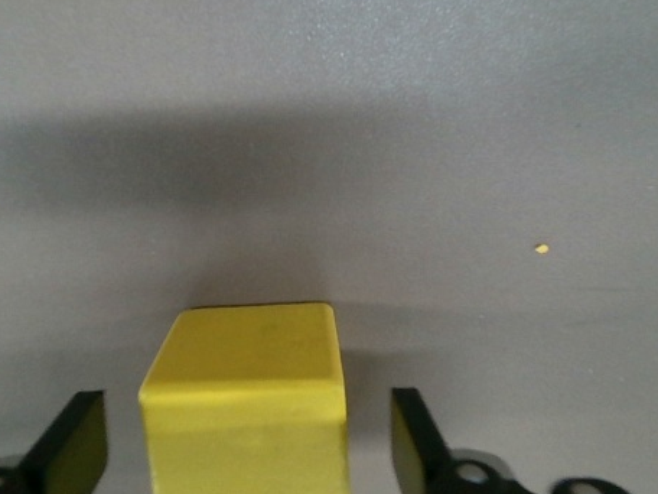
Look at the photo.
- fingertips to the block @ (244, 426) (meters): 0.031
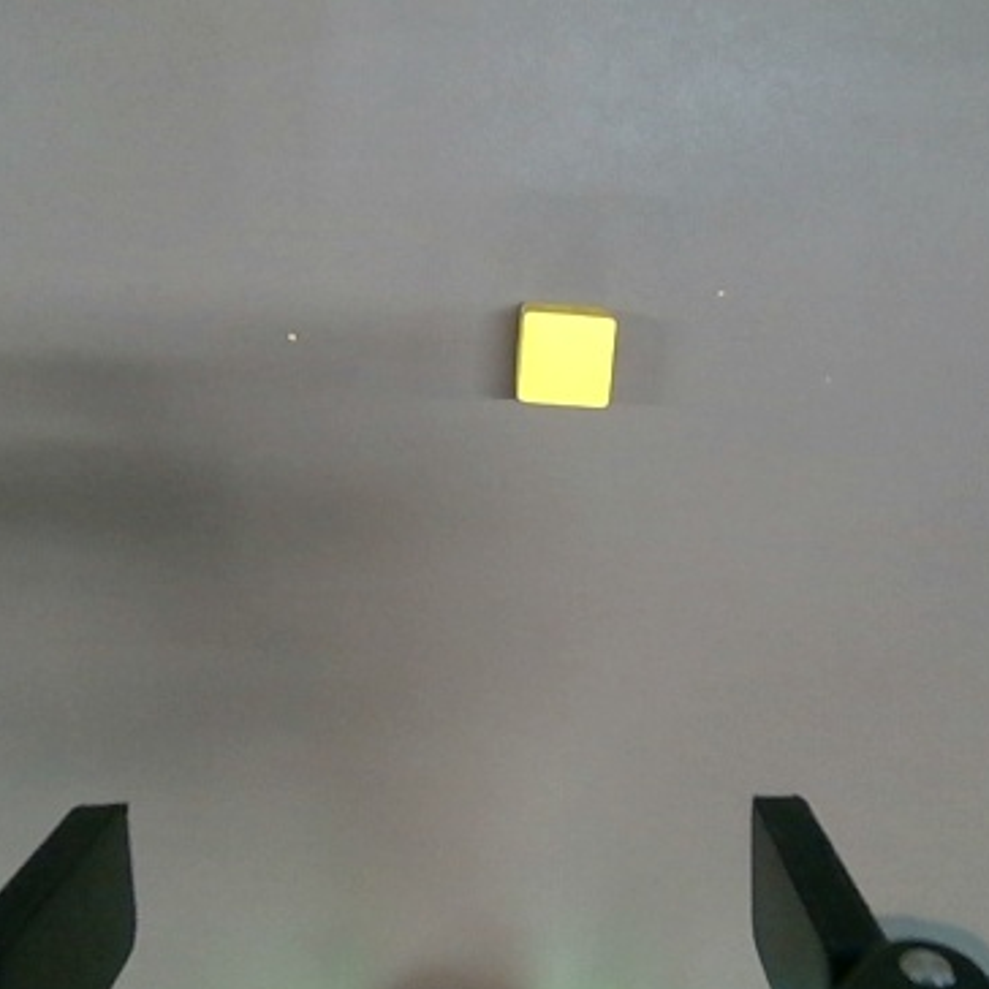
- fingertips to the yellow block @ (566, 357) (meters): 0.418
